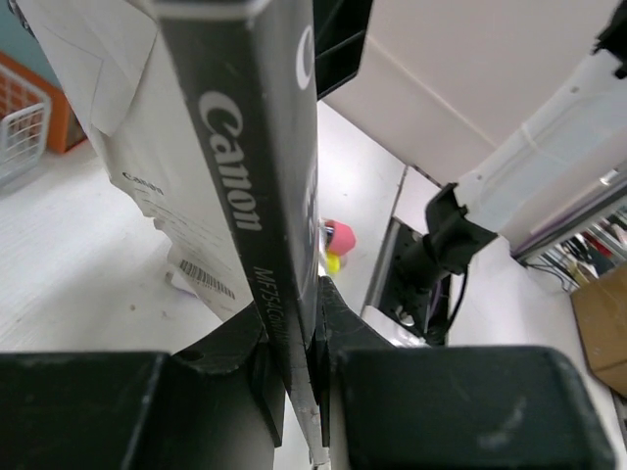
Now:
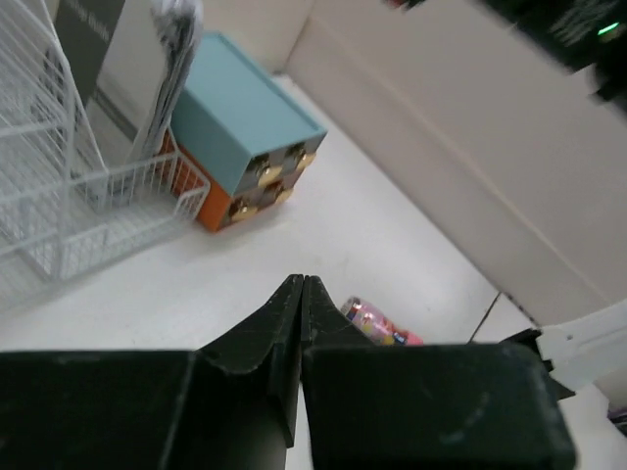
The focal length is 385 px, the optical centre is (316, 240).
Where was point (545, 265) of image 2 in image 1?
[445, 128]
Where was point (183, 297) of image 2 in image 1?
[47, 245]
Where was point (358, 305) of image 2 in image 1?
hidden
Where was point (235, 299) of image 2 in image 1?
[122, 231]
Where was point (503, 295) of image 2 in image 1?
[410, 167]
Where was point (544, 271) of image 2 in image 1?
[444, 135]
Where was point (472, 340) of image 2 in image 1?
[393, 216]
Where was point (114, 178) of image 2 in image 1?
out of view
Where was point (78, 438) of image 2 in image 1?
on the gripper
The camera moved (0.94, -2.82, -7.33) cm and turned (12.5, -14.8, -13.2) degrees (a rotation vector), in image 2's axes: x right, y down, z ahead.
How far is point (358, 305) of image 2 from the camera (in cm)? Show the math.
Same point in image 1: hidden, so can't triangulate
Depth ~ 50.8 cm
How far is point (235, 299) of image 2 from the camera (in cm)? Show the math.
Same point in image 1: (122, 231)
Lens distortion: small
Without the rotation = (122, 231) rotated by (-12.5, 14.8, 13.2) degrees = (230, 283)
Disparity in y = 283 - 299 = -16 px
Pixels from centre = 283 - 240 = 43 px
Depth = (focal length * move down - pixels from centre * move ahead) / disparity = (385 * (-2.82) - 43 * (-7.33)) / (-16) = (-1085.7 - (-315.19)) / (-16) = -770.51 / (-16) = 48.2 cm
